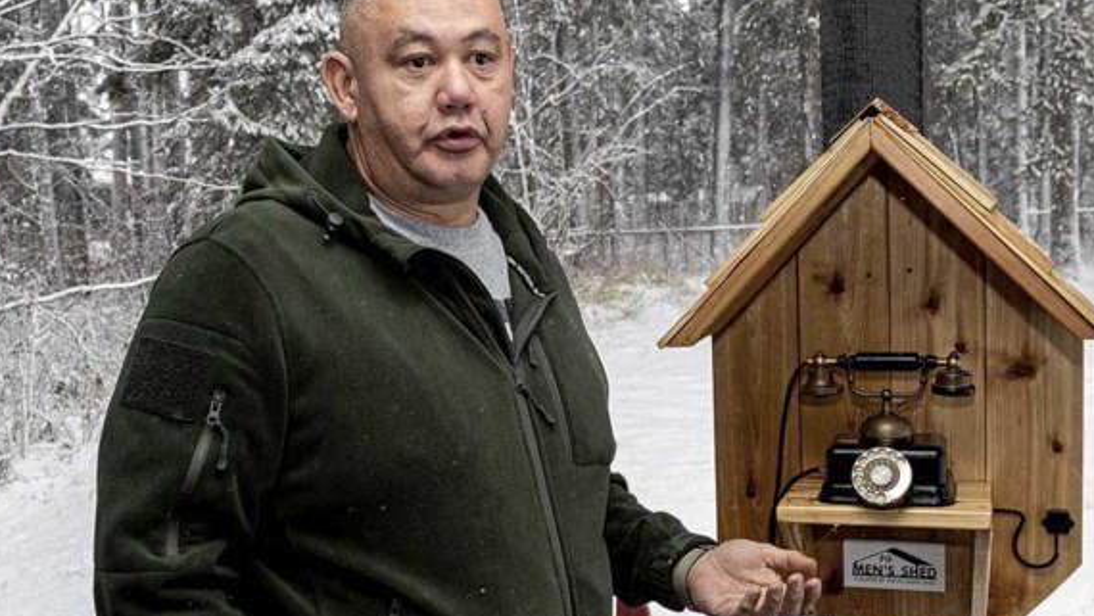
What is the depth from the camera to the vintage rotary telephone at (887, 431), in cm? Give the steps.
Edge pixels: (799, 390), (976, 390)
Physical size across the line of sight ≈ 25.7 cm
Apparent size = 976 - 799 = 177 px
Focal length ≈ 1330 px
Depth = focal length × physical size / apparent size = 1330 × 25.7 / 177 = 193.1 cm
